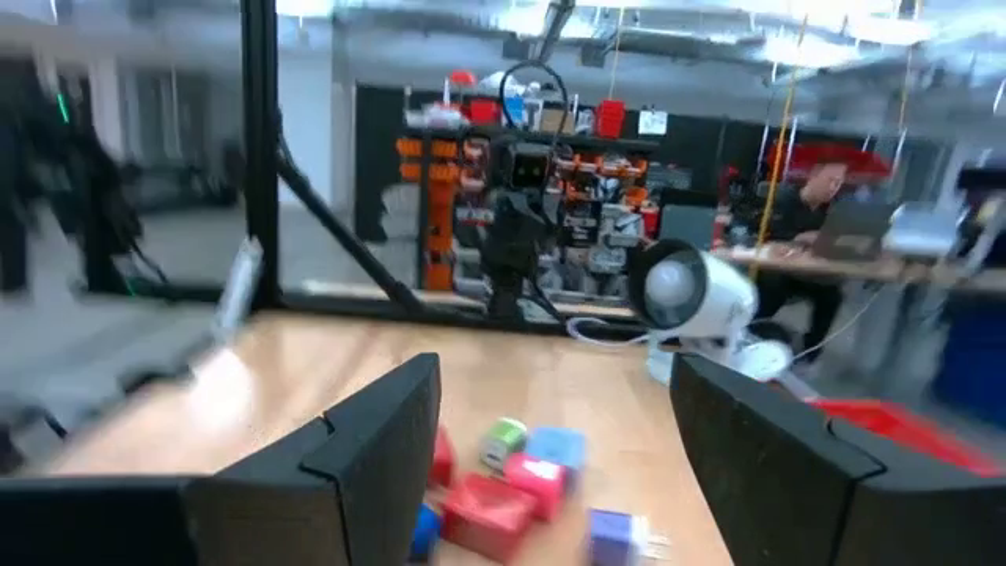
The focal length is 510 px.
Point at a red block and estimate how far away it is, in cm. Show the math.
Location: (488, 508)
Opposite edges: (447, 499), (525, 532)
Size in the image = sqrt((525 - 447)^2 + (532 - 499)^2) = 85 px
Real size ≈ 5.6 cm
Distance = focal length * real size / size in the image = 510 * 5.6 / 85 = 33.6 cm
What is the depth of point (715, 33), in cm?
379.5
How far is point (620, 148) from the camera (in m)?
2.236
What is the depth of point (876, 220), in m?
2.360
